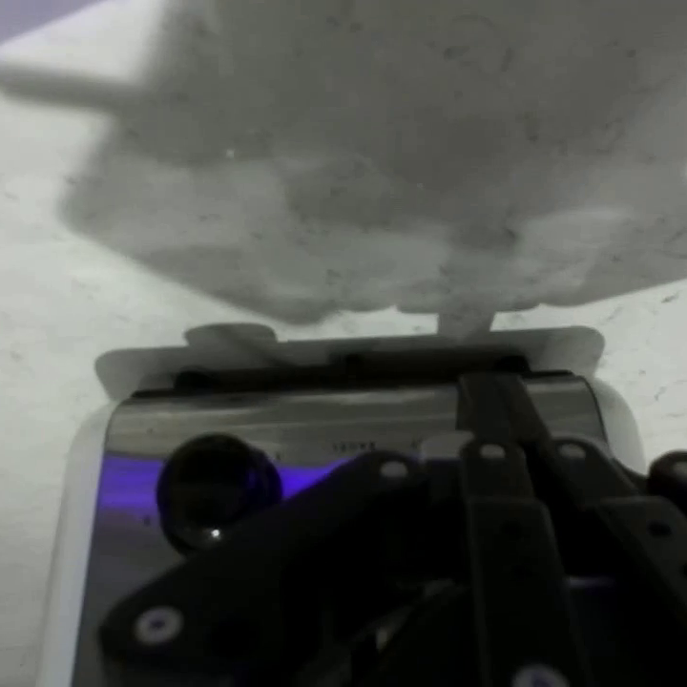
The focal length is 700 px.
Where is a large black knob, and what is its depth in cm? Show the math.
Position in the image: (218, 485)
Edges: (161, 518), (261, 453)
Apparent size = √((261 − 161)² + (518 − 453)²) = 119 px
Actual size ≈ 2.7 cm
Depth = focal length × actual size ÷ apparent size = 700 × 2.7 ÷ 119 = 15.9 cm
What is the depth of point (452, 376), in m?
0.23
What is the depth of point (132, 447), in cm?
18.8
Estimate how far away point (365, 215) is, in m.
0.16
